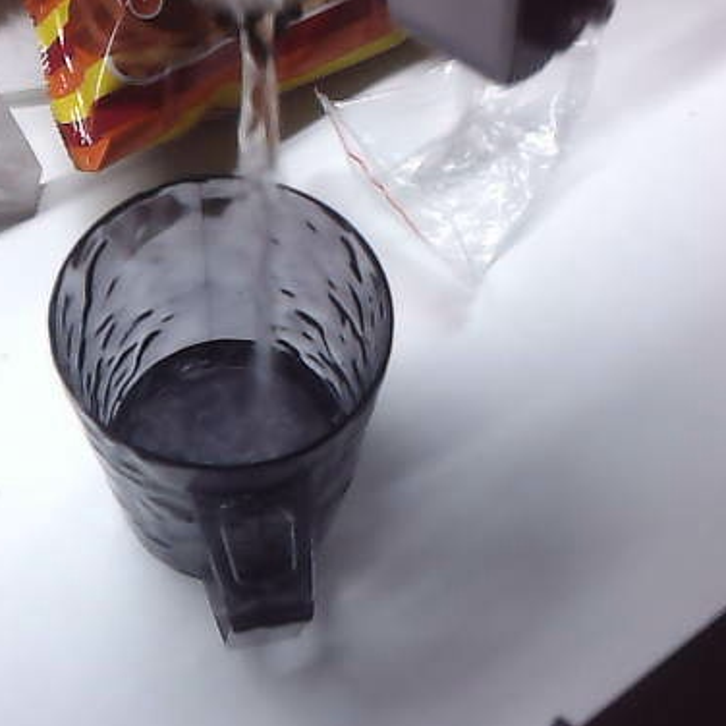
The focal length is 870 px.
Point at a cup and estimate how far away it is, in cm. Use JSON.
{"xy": [221, 360], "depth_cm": 28.0}
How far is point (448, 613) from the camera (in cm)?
26.2
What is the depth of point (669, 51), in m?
0.367
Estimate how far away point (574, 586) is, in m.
0.267
